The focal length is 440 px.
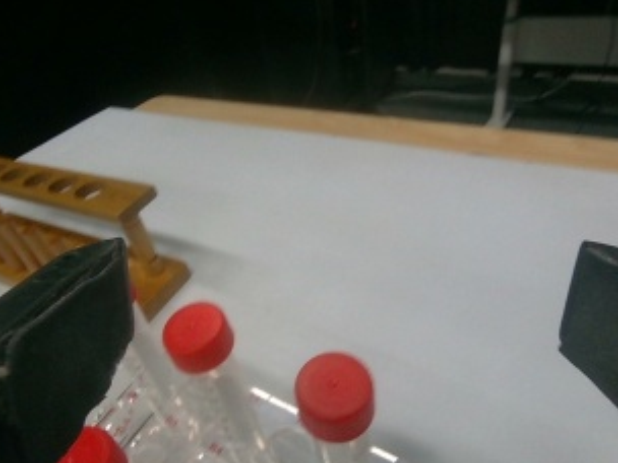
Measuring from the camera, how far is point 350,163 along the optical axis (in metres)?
0.45

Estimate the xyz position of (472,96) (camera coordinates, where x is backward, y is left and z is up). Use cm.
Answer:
(-194.6, -71.6, 59.3)

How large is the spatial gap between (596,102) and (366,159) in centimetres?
171.1

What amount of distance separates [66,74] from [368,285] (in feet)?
4.20

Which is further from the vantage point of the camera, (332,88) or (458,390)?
(332,88)

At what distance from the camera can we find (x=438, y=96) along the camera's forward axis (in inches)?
78.83

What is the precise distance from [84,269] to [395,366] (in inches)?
8.71

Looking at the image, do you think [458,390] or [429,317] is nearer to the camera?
[458,390]

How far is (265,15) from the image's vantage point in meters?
1.56

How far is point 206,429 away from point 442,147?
15.99 inches

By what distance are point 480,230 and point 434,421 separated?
0.539 feet

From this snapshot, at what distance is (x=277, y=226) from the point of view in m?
0.38

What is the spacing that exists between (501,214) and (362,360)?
0.17 meters

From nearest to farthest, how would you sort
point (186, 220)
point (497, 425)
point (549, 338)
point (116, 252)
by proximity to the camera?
point (116, 252)
point (497, 425)
point (549, 338)
point (186, 220)

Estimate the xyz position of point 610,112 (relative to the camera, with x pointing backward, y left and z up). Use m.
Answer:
(-1.655, -1.123, 0.443)

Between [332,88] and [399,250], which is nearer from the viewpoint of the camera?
[399,250]

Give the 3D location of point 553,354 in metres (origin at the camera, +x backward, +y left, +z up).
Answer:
(-0.253, -0.139, -0.070)

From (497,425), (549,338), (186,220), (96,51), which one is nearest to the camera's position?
(497,425)

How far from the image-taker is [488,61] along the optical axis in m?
2.06

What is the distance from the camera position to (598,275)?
0.255ft

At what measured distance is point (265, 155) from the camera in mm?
488

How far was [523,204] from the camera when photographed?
1.185 ft

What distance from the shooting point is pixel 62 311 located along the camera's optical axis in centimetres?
6.4
